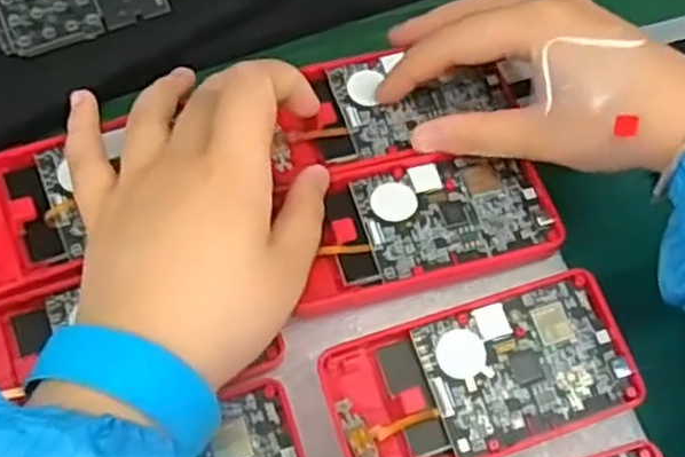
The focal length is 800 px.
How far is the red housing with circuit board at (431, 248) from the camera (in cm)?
34.5
